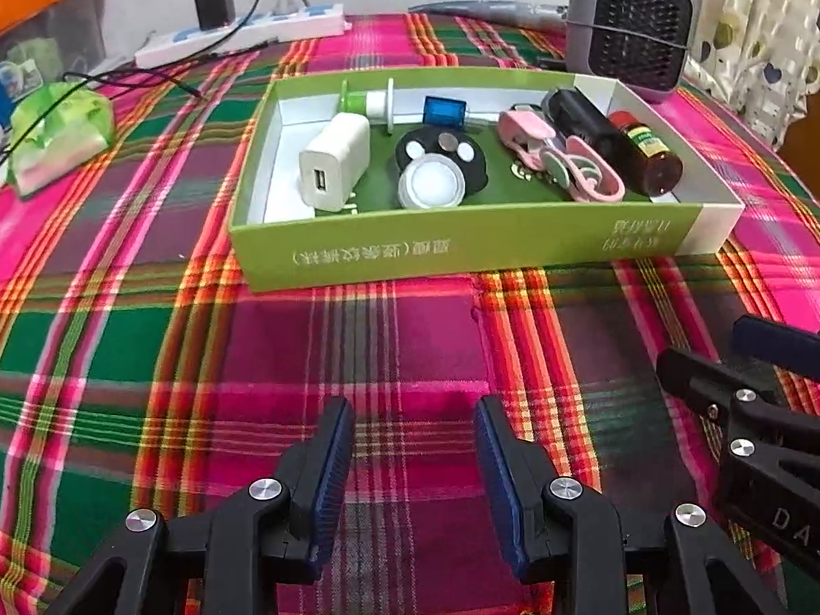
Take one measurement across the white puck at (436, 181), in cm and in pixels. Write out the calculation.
Real size ≈ 2.9 cm
Endpoints: (398, 181), (463, 181)
Size in the image = 463 − 398 = 65 px
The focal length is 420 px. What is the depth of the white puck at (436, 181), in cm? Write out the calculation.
Depth = focal length × real size ÷ size in the image = 420 × 2.9 ÷ 65 = 18.7 cm
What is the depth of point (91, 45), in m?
0.42
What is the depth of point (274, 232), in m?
0.14
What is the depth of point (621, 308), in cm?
16.4
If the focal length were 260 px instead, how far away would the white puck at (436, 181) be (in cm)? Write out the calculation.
Depth = focal length × real size ÷ size in the image = 260 × 2.9 ÷ 65 = 11.6 cm
